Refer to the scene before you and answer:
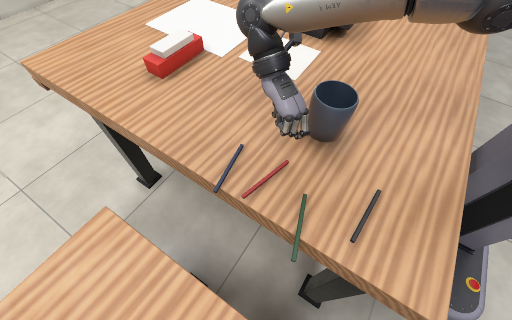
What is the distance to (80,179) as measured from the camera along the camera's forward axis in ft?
4.322

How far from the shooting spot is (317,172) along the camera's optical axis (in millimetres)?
497

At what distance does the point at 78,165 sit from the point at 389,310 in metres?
1.777

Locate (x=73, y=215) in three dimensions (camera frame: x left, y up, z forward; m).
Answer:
(0.944, -0.287, 1.200)

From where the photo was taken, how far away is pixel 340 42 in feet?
2.590

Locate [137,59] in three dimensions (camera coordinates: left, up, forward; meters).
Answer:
(0.359, 0.304, 0.703)

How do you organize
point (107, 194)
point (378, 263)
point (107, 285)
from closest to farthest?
point (107, 285)
point (378, 263)
point (107, 194)

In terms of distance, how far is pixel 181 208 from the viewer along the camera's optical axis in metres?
1.239

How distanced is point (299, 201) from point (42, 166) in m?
1.610

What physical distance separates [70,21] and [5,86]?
3.220 ft

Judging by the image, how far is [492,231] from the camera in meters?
0.794

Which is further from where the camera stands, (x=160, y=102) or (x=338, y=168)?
(x=160, y=102)

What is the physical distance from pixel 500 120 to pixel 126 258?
2.415 metres

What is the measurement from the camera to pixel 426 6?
263 mm

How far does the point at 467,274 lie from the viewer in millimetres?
869

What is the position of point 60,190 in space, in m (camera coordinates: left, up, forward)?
(1.075, -0.168, 1.276)

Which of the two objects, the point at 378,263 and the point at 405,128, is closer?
the point at 378,263

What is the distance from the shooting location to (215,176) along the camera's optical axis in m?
0.484

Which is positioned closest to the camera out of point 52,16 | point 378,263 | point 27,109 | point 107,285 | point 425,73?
point 107,285

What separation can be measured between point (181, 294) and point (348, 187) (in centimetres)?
36.0

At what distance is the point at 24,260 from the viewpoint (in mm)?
1076

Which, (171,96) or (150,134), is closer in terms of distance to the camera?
(150,134)

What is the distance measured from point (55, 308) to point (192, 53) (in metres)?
0.657
